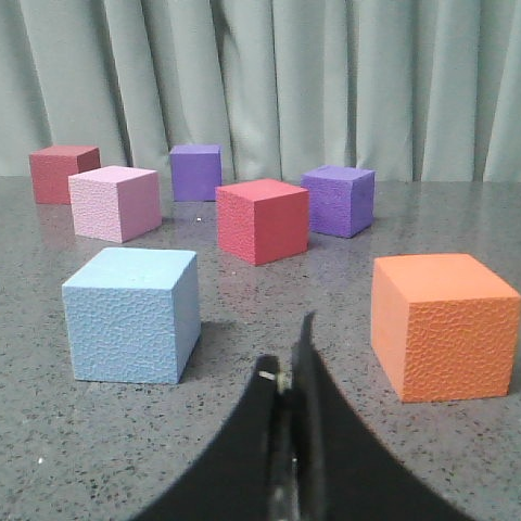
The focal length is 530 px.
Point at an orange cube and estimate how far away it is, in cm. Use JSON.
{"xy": [444, 323], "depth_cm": 26.9}
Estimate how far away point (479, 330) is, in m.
0.27
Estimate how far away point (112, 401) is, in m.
0.29
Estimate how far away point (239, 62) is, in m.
0.74
